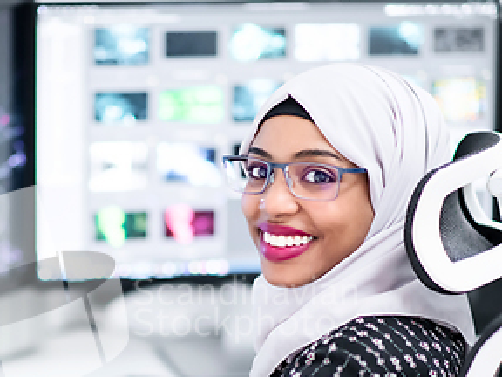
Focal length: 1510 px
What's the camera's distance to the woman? The camera is 4.6ft from the woman.
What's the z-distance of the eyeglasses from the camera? That's 5.0ft.
